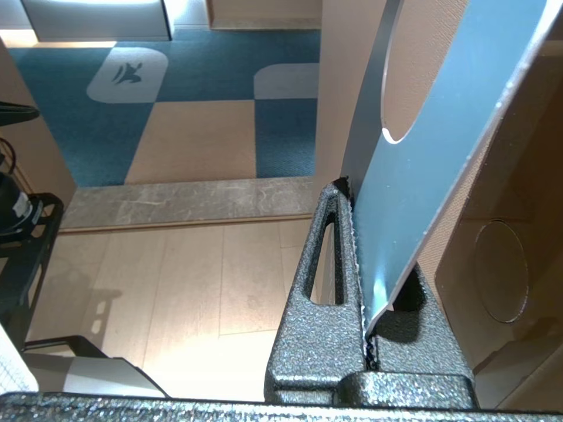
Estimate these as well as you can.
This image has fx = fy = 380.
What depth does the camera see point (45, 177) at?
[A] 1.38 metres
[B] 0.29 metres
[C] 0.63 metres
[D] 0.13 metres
[A] 1.38 metres
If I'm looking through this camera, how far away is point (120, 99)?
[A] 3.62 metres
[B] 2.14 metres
[B] 2.14 metres
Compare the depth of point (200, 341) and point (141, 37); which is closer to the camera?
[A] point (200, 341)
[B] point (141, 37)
[A] point (200, 341)
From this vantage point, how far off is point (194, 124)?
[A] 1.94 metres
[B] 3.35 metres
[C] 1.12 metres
[A] 1.94 metres
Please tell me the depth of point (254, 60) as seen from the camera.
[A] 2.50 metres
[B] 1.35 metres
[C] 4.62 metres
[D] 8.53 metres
[A] 2.50 metres
